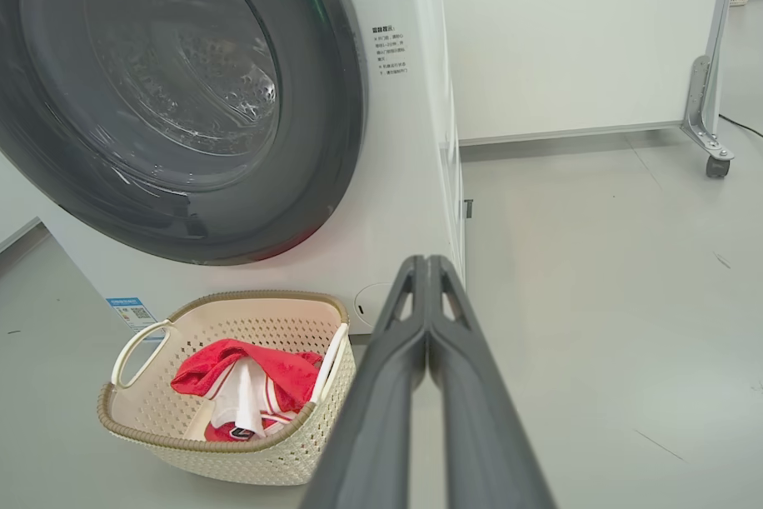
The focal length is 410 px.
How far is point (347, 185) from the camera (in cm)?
45.0
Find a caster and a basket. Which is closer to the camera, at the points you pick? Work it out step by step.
Caster: at (715, 165), depth ~ 89.6 cm
Basket: at (290, 321), depth ~ 61.6 cm
Comparison: 61.6 < 89.6
Answer: basket
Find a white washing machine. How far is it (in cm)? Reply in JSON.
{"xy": [197, 71], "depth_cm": 45.4}
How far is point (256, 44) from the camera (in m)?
0.416
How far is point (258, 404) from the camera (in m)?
0.502
